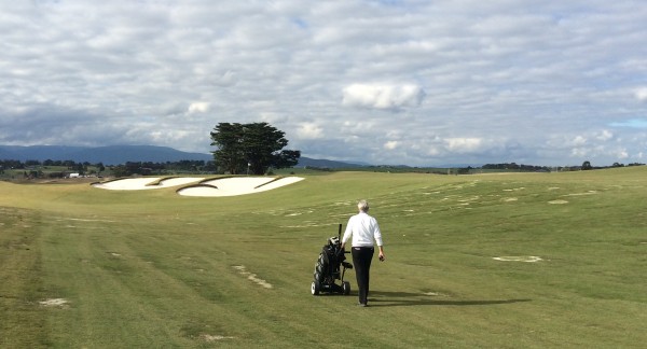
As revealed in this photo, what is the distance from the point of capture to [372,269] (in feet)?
68.7

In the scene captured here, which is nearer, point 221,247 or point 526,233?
point 221,247

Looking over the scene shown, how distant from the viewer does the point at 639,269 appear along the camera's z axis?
2059 centimetres

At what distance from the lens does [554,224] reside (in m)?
32.9

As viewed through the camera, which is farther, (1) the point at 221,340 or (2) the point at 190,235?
(2) the point at 190,235

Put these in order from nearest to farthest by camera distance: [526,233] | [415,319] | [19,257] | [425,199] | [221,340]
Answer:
[221,340] → [415,319] → [19,257] → [526,233] → [425,199]

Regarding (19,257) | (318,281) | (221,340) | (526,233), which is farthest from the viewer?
(526,233)

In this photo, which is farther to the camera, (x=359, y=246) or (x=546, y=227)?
(x=546, y=227)

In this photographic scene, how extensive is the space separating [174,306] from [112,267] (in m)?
6.25

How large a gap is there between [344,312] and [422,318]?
1.81 metres

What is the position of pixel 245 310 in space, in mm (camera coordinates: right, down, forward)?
(-1786, 3115, 12492)

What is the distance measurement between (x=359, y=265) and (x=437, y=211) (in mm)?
29339

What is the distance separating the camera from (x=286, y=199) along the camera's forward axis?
6769 centimetres

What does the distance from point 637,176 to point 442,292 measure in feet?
204

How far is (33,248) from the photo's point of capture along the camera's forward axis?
21203mm

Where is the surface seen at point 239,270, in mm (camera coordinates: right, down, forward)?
(-2874, 3319, 18812)

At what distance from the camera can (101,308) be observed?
11945 millimetres

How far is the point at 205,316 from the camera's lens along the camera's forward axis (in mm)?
11773

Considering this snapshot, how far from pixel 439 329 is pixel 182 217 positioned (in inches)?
1677

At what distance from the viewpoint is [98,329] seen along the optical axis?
404 inches

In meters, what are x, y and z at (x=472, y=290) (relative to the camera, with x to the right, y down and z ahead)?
(4.62, 3.59, 16.92)

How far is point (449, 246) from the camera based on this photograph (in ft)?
94.8

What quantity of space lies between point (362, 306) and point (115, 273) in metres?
7.98
